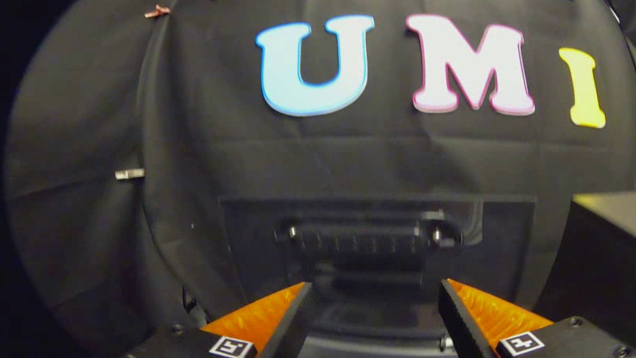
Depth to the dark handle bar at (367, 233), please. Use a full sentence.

From the viewpoint of this photo, the dark handle bar at (367, 233) is 26.0 centimetres away.

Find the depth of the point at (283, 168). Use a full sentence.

In camera coordinates, the point at (283, 168) has a depth of 66.1 centimetres.

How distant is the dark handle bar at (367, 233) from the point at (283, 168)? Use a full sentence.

distance from the point at (283, 168) to the dark handle bar at (367, 233) is roughly 43.7 centimetres

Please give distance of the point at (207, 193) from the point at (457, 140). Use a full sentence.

Measured in 3D, the distance from the point at (207, 193) to the point at (457, 140) is 72.5 centimetres.

